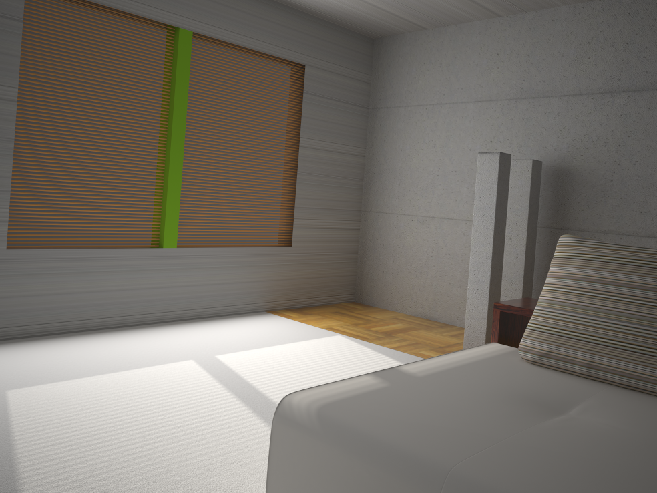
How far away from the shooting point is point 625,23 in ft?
16.2

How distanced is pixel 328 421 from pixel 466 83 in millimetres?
4883

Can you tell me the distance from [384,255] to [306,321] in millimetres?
1454

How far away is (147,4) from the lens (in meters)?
4.79

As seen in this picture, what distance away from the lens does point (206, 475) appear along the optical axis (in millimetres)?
2582

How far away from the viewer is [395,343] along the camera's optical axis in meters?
5.19

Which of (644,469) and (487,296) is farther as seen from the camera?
(487,296)

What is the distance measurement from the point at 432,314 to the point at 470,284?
146cm

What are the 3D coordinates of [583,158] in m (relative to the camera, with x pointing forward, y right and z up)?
(5.23, 2.27, 0.78)

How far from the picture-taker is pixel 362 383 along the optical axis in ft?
7.49

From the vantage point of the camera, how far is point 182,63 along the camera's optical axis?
5.09 metres

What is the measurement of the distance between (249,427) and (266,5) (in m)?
4.17

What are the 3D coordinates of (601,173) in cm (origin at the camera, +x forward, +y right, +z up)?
(512, 238, 64)

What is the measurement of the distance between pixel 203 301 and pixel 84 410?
242 centimetres

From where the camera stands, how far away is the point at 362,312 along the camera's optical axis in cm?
647

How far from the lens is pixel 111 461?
8.63ft

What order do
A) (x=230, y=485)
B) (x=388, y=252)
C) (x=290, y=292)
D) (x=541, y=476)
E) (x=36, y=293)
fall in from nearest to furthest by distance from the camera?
(x=541, y=476)
(x=230, y=485)
(x=36, y=293)
(x=290, y=292)
(x=388, y=252)

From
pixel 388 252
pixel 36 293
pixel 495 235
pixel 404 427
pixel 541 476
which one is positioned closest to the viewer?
pixel 541 476

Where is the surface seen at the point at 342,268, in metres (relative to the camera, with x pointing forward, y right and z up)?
(6.90, 0.17, -0.25)

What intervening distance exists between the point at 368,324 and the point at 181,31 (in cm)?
325

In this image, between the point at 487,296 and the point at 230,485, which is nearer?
the point at 230,485

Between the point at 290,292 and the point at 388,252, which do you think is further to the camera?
the point at 388,252

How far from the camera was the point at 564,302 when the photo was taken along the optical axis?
8.96 ft
